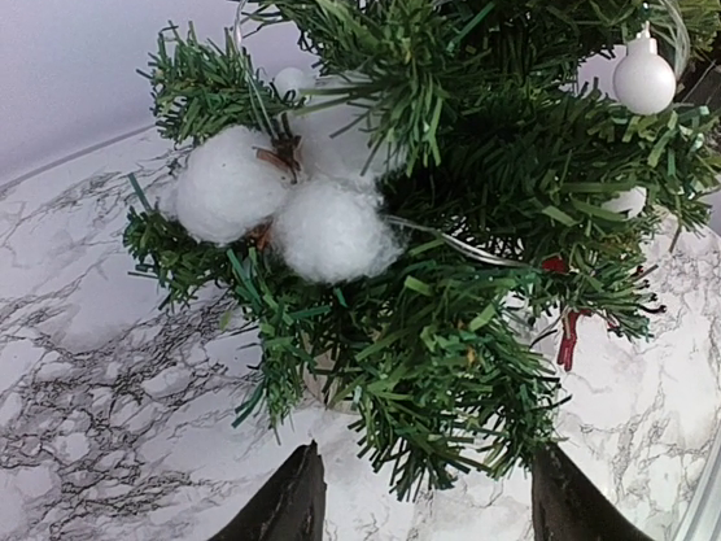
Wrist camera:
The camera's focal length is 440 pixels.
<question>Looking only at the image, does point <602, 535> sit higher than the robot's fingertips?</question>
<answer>no</answer>
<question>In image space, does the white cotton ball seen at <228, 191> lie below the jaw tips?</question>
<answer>no</answer>
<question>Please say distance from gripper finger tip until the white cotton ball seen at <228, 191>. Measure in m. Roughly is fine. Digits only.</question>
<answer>0.08</answer>
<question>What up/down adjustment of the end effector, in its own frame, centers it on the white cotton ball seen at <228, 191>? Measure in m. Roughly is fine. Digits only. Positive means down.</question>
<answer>-0.06</answer>
